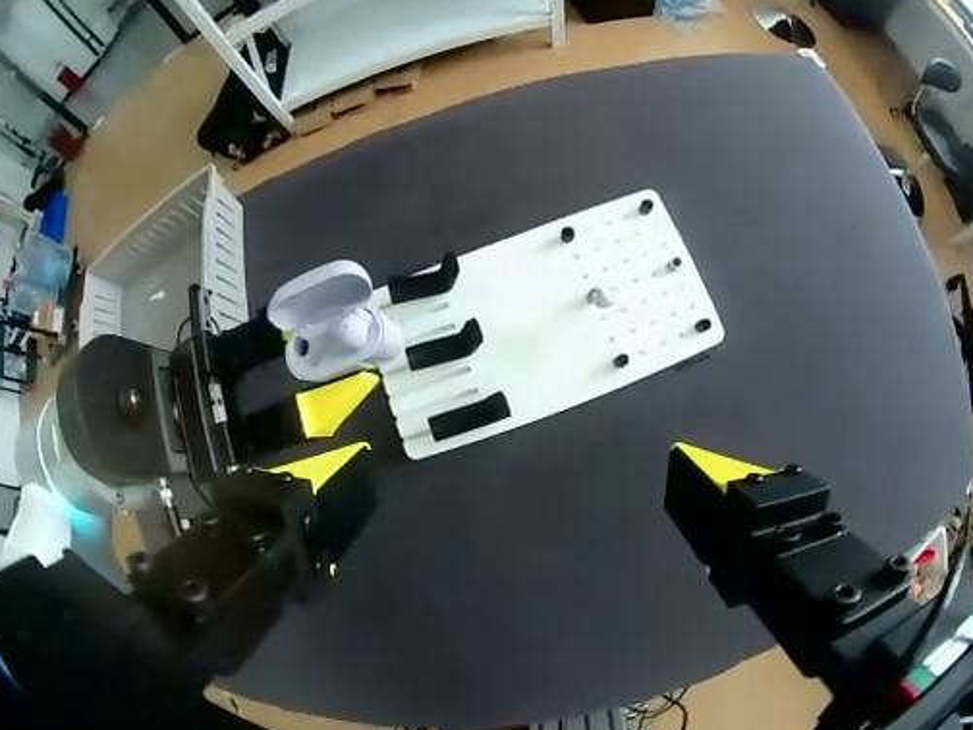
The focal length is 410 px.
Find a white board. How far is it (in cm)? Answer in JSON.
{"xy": [551, 346], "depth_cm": 34.2}
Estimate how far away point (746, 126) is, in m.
0.394
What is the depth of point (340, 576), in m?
0.305
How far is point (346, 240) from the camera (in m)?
0.386
